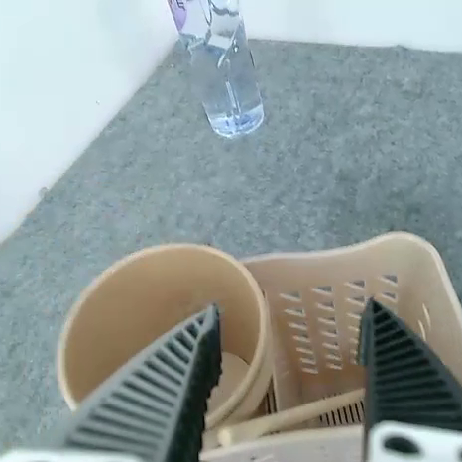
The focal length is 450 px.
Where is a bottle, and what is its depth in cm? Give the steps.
Location: (223, 69)
Edges: (192, 71), (250, 54)
Span in pixels = √((250 - 192)² + (71 - 54)²) = 60 px
Actual span ≈ 5.9 cm
Depth = focal length × actual span / span in pixels = 450 × 5.9 / 60 = 44.2 cm
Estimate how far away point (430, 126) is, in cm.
44.2
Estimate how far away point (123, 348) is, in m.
0.20
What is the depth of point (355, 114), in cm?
47.4
